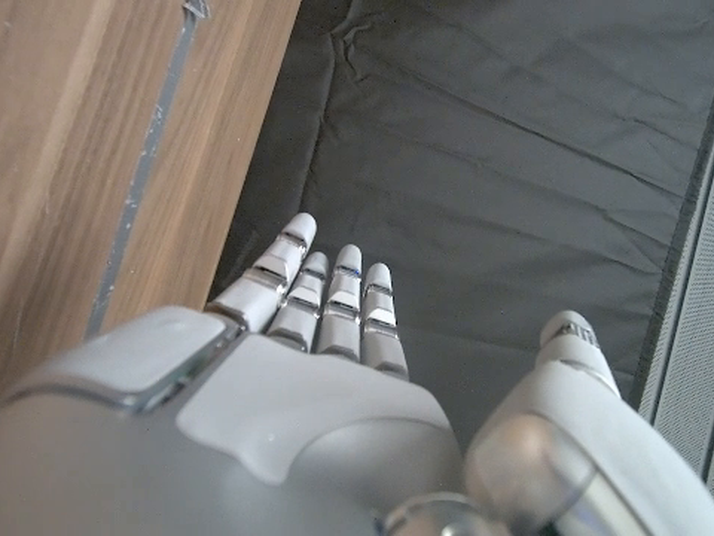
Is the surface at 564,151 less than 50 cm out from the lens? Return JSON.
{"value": false}
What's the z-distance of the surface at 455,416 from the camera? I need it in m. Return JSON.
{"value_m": 0.576}
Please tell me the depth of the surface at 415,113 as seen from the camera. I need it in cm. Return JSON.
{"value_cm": 56.2}
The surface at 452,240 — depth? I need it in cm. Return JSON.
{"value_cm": 57.5}
